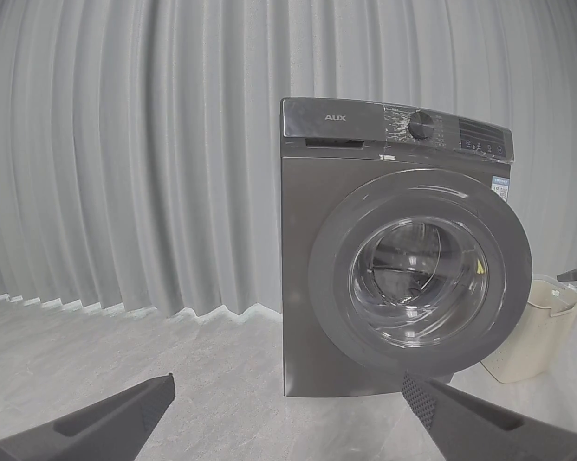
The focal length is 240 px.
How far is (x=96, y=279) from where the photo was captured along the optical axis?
1066 mm

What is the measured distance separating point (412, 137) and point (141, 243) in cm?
116.2

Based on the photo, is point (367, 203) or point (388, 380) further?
point (388, 380)

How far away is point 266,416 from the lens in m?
0.605

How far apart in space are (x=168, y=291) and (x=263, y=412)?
29.78 inches

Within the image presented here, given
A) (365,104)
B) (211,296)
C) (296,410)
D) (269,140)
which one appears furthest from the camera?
(211,296)

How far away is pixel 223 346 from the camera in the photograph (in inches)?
36.77

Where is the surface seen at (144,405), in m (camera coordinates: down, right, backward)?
(0.061, -0.052, -0.064)

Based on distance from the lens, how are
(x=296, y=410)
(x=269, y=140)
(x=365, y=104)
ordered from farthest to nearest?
(x=269, y=140), (x=296, y=410), (x=365, y=104)

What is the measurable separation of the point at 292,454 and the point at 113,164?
4.372ft

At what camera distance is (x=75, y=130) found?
35.45 inches

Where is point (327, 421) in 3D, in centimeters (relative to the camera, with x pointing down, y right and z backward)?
(56.9, 12.2, -58.8)

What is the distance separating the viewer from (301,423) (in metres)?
0.583

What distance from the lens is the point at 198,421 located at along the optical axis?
0.565 m

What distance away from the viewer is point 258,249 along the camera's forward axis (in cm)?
109.9

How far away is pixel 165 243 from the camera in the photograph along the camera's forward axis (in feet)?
3.525

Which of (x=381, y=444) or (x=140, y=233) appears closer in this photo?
(x=381, y=444)

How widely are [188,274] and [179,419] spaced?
0.664 metres

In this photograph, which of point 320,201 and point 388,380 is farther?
point 388,380

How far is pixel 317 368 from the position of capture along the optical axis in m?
0.629

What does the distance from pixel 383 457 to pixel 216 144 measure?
4.043ft

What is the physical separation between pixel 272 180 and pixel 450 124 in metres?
0.691

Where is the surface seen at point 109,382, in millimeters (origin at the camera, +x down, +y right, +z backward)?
(551, -670, -653)
